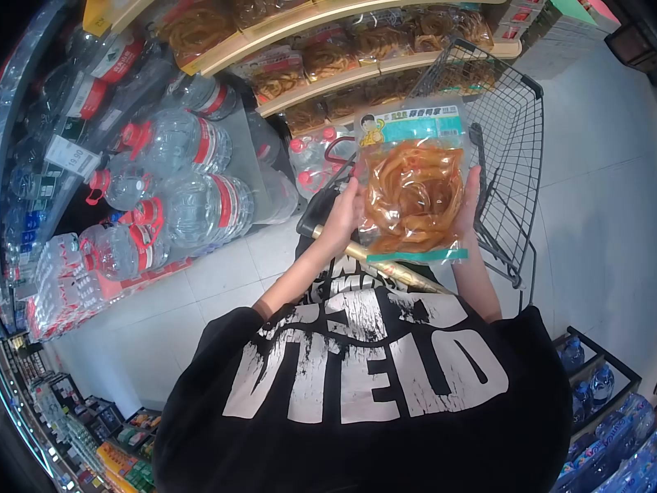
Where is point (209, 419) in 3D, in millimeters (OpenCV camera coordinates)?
(-102, 141, 157)

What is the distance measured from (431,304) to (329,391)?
0.625 feet

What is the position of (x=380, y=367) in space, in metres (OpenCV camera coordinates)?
(0.054, 0.129, 0.244)

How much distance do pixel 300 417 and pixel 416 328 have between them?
166 mm

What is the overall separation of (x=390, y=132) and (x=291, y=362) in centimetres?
33.8

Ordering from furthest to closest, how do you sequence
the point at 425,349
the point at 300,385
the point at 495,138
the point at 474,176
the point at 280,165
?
1. the point at 280,165
2. the point at 495,138
3. the point at 474,176
4. the point at 425,349
5. the point at 300,385

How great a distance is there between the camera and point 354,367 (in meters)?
0.25

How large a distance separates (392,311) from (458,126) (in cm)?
27.5

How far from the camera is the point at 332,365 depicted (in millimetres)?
237

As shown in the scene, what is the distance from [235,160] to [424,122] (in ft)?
2.53

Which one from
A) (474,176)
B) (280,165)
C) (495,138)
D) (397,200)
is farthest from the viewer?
(280,165)

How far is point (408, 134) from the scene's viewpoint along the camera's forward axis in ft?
1.12

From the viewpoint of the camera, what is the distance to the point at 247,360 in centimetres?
24.2

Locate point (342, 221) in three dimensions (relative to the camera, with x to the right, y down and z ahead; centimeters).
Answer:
(2.1, -3.7, 37.1)

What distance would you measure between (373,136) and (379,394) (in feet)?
1.15

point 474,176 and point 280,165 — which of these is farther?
point 280,165

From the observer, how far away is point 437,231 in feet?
1.15

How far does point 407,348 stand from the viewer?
0.26 meters

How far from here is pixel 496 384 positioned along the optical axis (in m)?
0.17

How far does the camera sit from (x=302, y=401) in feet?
0.63

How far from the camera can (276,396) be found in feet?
0.61

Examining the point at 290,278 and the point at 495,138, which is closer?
the point at 290,278
